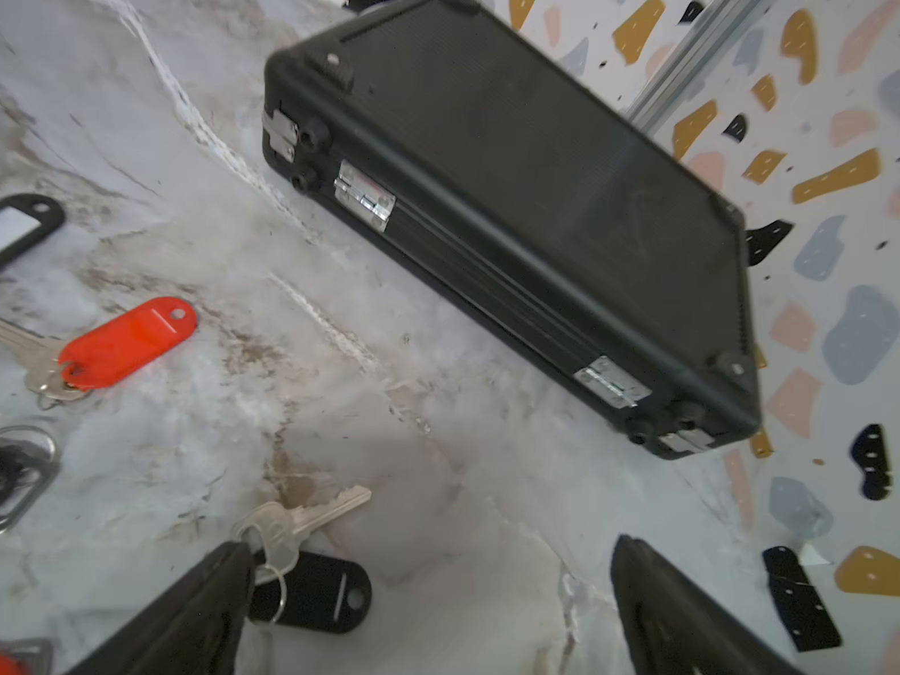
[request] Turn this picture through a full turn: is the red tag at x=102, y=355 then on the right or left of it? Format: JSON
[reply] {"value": "left"}
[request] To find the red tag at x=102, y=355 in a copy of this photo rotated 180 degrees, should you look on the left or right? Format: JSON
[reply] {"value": "right"}
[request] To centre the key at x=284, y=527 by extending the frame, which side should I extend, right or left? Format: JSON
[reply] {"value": "left"}
